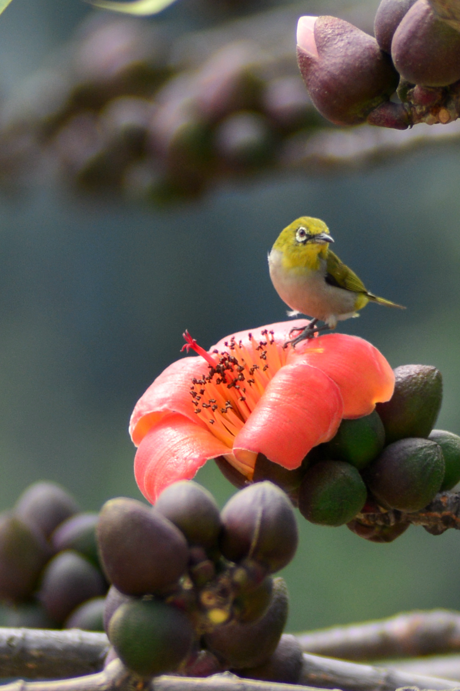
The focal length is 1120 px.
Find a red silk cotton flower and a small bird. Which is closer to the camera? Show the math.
Red silk cotton flower: pixel (254, 402), depth ≈ 53.0 cm
Small bird: pixel (315, 278), depth ≈ 61.3 cm
Compare the depths: 53.0 < 61.3
Closer to the camera: red silk cotton flower
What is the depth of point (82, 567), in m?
0.63
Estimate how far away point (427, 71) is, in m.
0.44
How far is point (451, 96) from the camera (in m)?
0.47
